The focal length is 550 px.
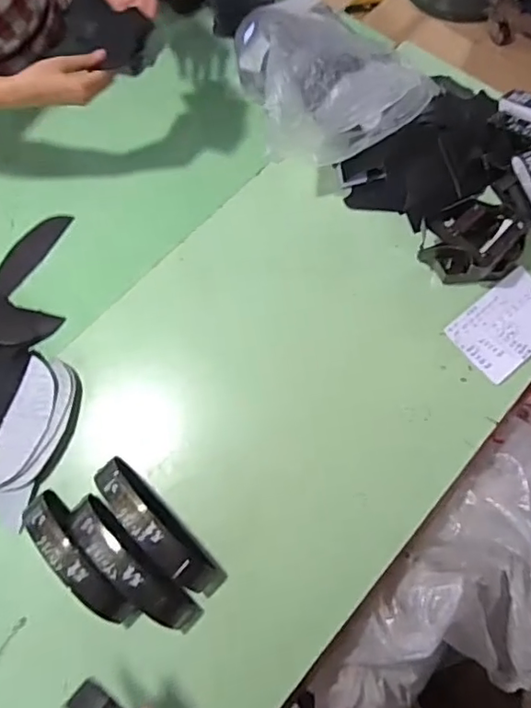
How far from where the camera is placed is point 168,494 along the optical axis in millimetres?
744

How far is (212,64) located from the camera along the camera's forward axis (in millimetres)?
982

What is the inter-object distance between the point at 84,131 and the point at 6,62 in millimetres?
213

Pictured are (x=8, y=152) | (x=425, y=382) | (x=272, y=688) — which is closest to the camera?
(x=272, y=688)

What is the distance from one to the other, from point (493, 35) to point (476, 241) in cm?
141.3

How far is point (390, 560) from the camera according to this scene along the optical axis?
27.19 inches

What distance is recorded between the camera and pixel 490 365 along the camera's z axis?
2.415 feet

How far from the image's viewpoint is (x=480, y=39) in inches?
68.17

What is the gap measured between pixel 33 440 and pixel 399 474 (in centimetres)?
48.0

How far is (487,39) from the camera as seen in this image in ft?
5.69

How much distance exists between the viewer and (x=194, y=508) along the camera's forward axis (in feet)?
2.41

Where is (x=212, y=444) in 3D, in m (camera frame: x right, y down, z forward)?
(-0.068, 0.115, 0.753)

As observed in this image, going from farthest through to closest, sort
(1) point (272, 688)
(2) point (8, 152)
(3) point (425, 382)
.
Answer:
(2) point (8, 152) > (3) point (425, 382) > (1) point (272, 688)

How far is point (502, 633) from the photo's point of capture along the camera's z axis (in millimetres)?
757

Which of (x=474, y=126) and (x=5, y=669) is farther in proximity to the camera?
(x=474, y=126)

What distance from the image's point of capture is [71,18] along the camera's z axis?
96.0 centimetres

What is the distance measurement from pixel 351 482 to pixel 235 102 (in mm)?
665

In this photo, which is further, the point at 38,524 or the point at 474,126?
the point at 474,126

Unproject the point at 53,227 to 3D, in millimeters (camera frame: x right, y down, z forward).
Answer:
(-341, -208, 908)

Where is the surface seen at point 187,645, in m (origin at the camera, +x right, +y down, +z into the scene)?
(-0.086, 0.328, 0.684)

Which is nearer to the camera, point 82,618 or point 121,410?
point 82,618

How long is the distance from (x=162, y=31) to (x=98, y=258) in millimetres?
474

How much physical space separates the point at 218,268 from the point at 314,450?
0.29 m
